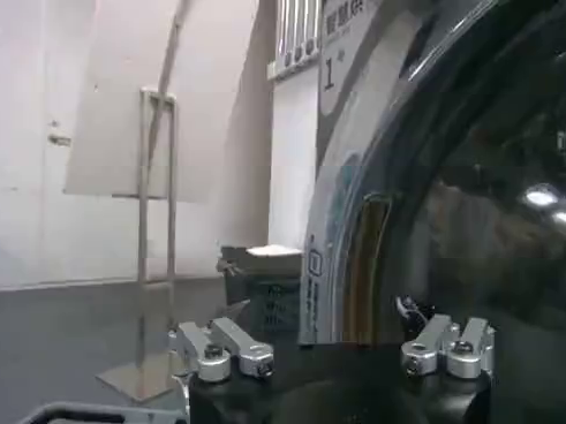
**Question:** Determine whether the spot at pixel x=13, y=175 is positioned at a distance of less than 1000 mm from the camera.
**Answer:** No.

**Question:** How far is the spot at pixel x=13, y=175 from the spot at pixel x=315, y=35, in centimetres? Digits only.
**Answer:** 215.0

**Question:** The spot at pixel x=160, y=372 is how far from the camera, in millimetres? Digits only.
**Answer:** 1374

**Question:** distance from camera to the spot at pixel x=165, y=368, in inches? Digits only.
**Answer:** 55.3

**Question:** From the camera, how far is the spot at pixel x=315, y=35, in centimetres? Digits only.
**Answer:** 179.5

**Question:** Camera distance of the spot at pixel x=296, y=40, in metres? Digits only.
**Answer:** 1.940

